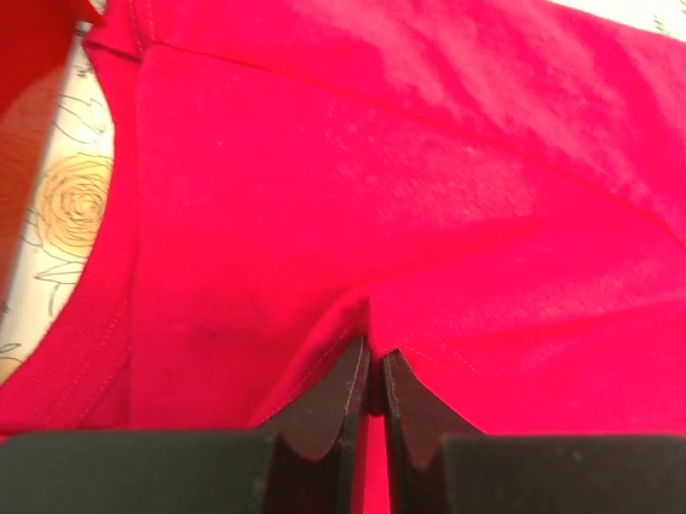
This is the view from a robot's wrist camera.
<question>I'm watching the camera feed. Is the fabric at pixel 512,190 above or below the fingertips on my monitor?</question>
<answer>In the shot, the fabric at pixel 512,190 is above the fingertips.</answer>
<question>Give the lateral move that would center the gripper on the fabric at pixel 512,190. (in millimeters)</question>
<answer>From here, 50 millimeters right.</answer>
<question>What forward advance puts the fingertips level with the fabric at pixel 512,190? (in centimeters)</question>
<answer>Roughly 5.7 centimeters ahead of the tips.</answer>
